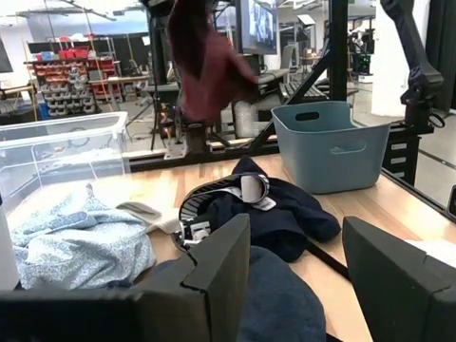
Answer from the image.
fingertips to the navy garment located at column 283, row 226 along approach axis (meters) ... 0.27
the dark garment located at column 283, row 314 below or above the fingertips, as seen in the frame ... below
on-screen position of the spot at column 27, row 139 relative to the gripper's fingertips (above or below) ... above
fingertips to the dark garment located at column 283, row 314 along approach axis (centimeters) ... 15
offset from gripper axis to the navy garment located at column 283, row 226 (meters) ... right: 0.01; down: 0.15
